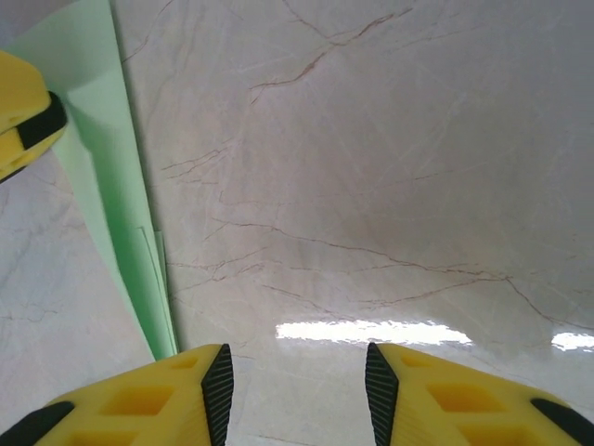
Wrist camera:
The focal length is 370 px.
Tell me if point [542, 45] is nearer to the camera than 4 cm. No
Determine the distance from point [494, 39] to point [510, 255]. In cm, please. 6
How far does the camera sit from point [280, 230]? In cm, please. 14
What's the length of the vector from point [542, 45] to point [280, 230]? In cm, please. 9
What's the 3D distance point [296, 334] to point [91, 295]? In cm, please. 12
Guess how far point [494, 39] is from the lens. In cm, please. 10
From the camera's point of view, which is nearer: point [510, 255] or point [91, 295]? point [510, 255]
